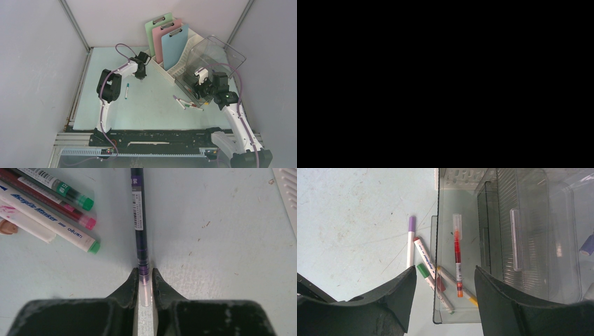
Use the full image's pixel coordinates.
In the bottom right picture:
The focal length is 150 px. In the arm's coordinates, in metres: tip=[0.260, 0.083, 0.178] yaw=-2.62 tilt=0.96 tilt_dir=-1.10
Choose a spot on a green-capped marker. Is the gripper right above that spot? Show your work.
Green-capped marker: at (425, 275)
Spot straight below the gripper: (439, 265)
Error right in the picture ≈ -0.030 m
Error up in the picture ≈ -0.018 m
Picture right, in the arm's axes = (cos(yaw), sin(yaw)) = (cos(-2.62), sin(-2.62)) = (-0.867, -0.498)
Picture up, in the arm's axes = (-sin(yaw), cos(yaw)) = (0.498, -0.867)
Move = error right * picture right + error up * picture up = -0.030 * (-0.867, -0.498) + (-0.018) * (0.498, -0.867) = (0.017, 0.031) m
New position = tip + move = (0.260, 0.083) + (0.017, 0.031) = (0.277, 0.114) m
Length of the move = sqrt(0.017^2 + 0.031^2) = 0.035 m
Lined up (within 0.02 m)? 0.035 >= 0.02, so no
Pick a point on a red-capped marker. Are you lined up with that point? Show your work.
Red-capped marker: at (421, 252)
Spot straight below the gripper: (439, 265)
Error right in the picture ≈ -0.037 m
Error up in the picture ≈ 0.028 m
Picture right, in the arm's axes = (cos(yaw), sin(yaw)) = (cos(-2.62), sin(-2.62)) = (-0.867, -0.498)
Picture up, in the arm's axes = (-sin(yaw), cos(yaw)) = (0.498, -0.867)
Move = error right * picture right + error up * picture up = -0.037 * (-0.867, -0.498) + 0.028 * (0.498, -0.867) = (0.046, -0.006) m
New position = tip + move = (0.260, 0.083) + (0.046, -0.006) = (0.306, 0.077) m
Length of the move = sqrt(0.046^2 + (-0.006)^2) = 0.046 m
Lined up (within 0.02 m)? 0.046 >= 0.02, so no
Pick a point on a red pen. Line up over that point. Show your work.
Red pen: at (457, 262)
Spot straight below the gripper: (439, 265)
Error right in the picture ≈ 0.028 m
Error up in the picture ≈ 0.007 m
Picture right, in the arm's axes = (cos(yaw), sin(yaw)) = (cos(-2.62), sin(-2.62)) = (-0.867, -0.498)
Picture up, in the arm's axes = (-sin(yaw), cos(yaw)) = (0.498, -0.867)
Move = error right * picture right + error up * picture up = 0.028 * (-0.867, -0.498) + 0.007 * (0.498, -0.867) = (-0.021, -0.020) m
New position = tip + move = (0.260, 0.083) + (-0.021, -0.020) = (0.239, 0.063) m
Length of the move = sqrt((-0.021)^2 + (-0.020)^2) = 0.029 m
Lined up before moving (within 0.02 m)? 0.029 >= 0.02, so no
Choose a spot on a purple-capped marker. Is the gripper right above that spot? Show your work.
Purple-capped marker: at (410, 243)
Spot straight below the gripper: (439, 265)
Error right in the picture ≈ -0.060 m
Error up in the picture ≈ 0.045 m
Picture right, in the arm's axes = (cos(yaw), sin(yaw)) = (cos(-2.62), sin(-2.62)) = (-0.867, -0.498)
Picture up, in the arm's axes = (-sin(yaw), cos(yaw)) = (0.498, -0.867)
Move = error right * picture right + error up * picture up = -0.060 * (-0.867, -0.498) + 0.045 * (0.498, -0.867) = (0.074, -0.009) m
New position = tip + move = (0.260, 0.083) + (0.074, -0.009) = (0.334, 0.074) m
Length of the move = sqrt(0.074^2 + (-0.009)^2) = 0.075 m
Lined up (within 0.02 m)? 0.075 >= 0.02, so no
